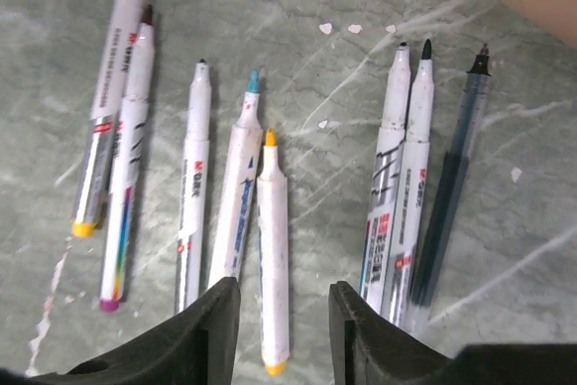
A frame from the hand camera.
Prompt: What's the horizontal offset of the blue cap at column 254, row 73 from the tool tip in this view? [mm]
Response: Should be 13 millimetres to the left.

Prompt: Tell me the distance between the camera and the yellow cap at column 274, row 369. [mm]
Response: It's about 201 millimetres away.

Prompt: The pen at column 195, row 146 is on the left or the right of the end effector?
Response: For the pen at column 195, row 146, it's left.

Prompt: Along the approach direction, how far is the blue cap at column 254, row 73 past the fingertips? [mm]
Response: About 72 millimetres.

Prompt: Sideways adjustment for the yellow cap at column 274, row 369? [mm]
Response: It comes to 7 millimetres to the left.

